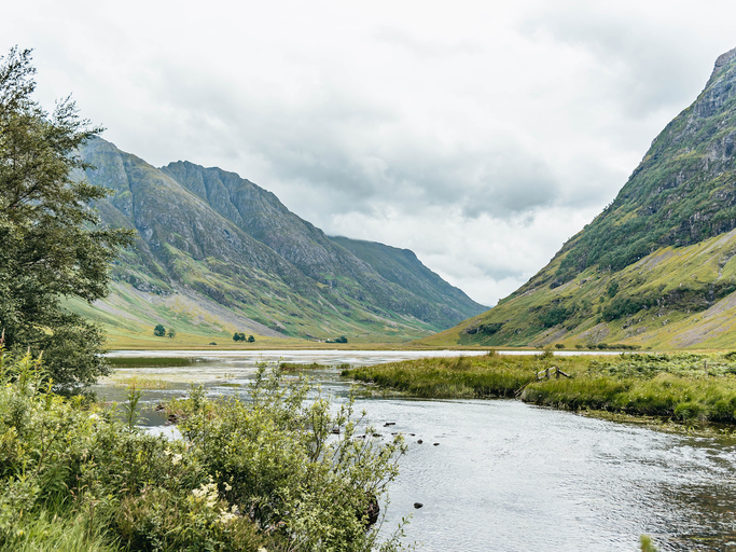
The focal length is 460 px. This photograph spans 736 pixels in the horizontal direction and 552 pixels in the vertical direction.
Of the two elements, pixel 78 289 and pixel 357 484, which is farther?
pixel 78 289

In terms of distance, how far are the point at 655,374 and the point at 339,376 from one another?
4330cm

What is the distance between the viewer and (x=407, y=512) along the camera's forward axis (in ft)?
54.4

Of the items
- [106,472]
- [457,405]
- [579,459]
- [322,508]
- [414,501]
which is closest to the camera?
[106,472]

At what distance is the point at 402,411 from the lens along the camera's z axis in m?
39.3

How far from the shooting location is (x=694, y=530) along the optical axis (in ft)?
47.6

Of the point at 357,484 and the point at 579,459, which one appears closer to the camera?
the point at 357,484

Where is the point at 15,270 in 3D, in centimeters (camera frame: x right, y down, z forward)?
(-2107, -34, 2763)

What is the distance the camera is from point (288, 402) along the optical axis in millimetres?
13303

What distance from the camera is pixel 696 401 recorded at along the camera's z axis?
32949 mm

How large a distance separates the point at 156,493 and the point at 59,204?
101 feet

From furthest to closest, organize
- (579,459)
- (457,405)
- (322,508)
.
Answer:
(457,405)
(579,459)
(322,508)

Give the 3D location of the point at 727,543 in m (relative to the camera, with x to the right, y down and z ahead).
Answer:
(10.52, 7.83, 13.57)

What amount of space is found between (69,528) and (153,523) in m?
1.19

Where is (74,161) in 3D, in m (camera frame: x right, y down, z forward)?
(-20.92, -8.18, 33.00)

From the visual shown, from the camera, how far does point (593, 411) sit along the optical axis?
38495 millimetres

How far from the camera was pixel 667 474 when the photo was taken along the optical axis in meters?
20.5

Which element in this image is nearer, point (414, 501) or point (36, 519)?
point (36, 519)

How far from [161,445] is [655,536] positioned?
48.7 ft

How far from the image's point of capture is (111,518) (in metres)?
7.83

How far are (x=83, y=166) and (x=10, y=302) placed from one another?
1510cm

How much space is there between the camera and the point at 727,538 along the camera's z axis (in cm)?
1393

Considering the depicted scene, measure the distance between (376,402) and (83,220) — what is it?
28.8 m
